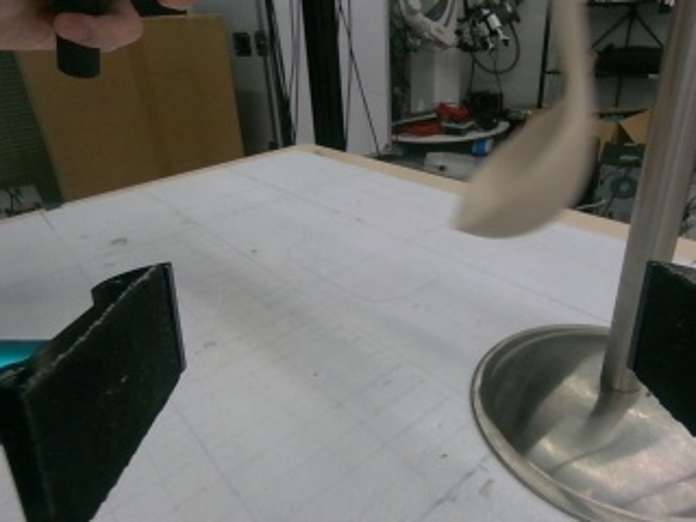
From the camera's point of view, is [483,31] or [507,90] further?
[507,90]

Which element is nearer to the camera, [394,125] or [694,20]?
[694,20]

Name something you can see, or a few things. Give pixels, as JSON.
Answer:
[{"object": "spoon", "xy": [533, 172]}]

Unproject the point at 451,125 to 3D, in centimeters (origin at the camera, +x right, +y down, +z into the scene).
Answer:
(71.3, -93.7, 324.7)

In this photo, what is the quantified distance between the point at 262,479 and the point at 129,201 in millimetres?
502

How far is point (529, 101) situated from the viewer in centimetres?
342.7

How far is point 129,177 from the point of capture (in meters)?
1.972

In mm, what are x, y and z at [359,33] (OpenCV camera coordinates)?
(70, -1311, 2716)

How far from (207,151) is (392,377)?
2.002m

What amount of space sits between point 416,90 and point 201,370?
11.319 ft

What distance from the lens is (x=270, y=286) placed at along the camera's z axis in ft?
1.277

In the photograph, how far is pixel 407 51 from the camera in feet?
10.816

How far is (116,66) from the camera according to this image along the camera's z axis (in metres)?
1.815

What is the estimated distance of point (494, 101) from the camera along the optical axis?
11.123 ft

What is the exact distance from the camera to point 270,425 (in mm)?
252

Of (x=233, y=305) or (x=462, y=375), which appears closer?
(x=462, y=375)

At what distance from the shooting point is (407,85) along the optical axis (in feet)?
11.301

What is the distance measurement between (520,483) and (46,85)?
6.804 ft
